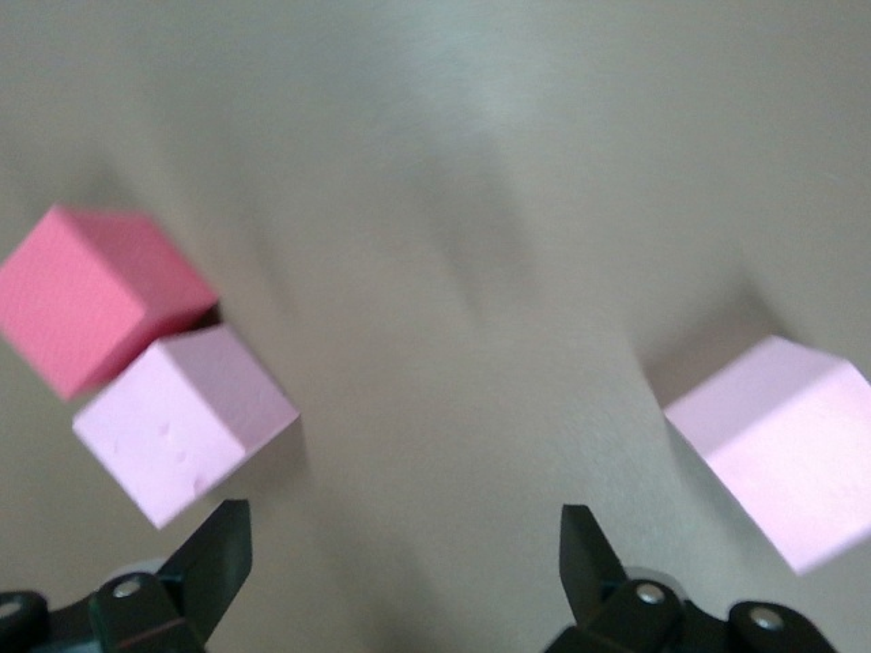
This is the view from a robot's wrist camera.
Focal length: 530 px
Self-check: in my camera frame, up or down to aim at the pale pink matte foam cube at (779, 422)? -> up
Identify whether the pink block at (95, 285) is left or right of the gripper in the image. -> left
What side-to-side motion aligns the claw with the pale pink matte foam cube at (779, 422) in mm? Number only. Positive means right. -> 138
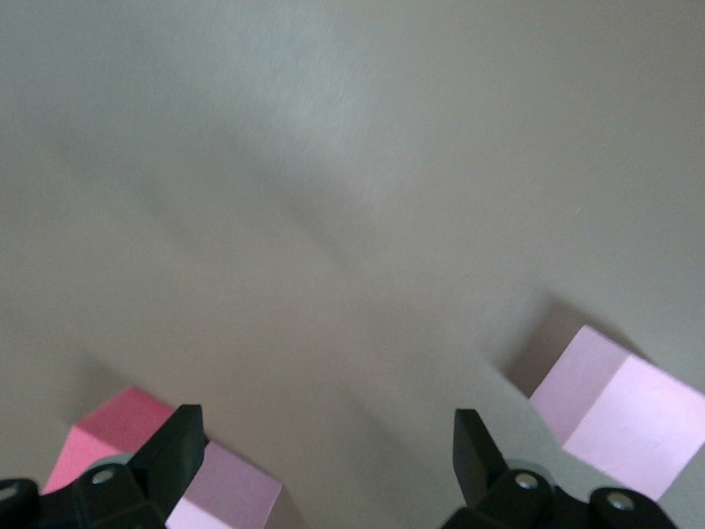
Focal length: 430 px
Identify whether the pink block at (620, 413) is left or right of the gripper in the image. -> right
